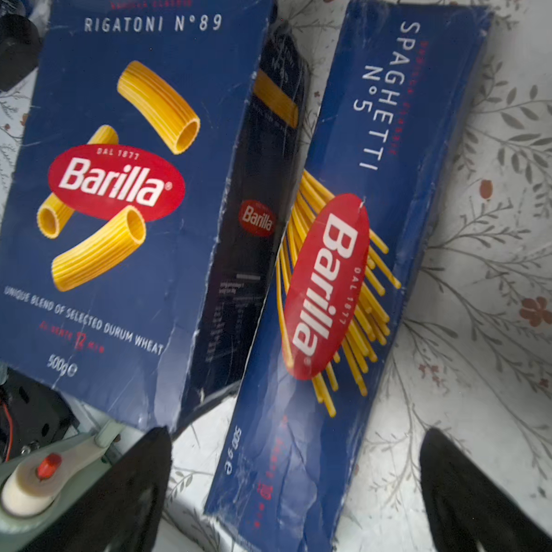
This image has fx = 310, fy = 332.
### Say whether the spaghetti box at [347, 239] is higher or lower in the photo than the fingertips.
higher

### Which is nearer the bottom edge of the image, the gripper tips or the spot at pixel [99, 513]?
the spot at pixel [99, 513]

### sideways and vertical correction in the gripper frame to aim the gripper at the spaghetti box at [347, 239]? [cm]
right by 2.6 / up by 3.5

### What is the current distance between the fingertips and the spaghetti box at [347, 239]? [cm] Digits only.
8.3

